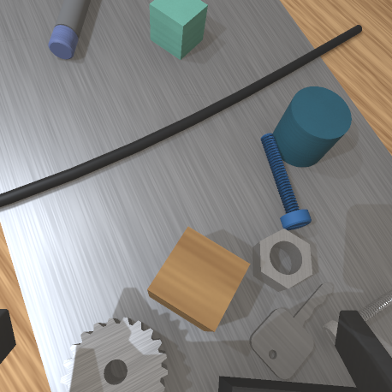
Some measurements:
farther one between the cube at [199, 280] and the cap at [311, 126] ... The cap
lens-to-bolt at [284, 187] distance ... 16.9 cm
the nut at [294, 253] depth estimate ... 15.7 cm
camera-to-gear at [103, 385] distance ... 11.7 cm
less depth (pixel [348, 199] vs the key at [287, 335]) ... The key at [287, 335]
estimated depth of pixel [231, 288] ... 12.4 cm
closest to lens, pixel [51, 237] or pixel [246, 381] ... Pixel [246, 381]
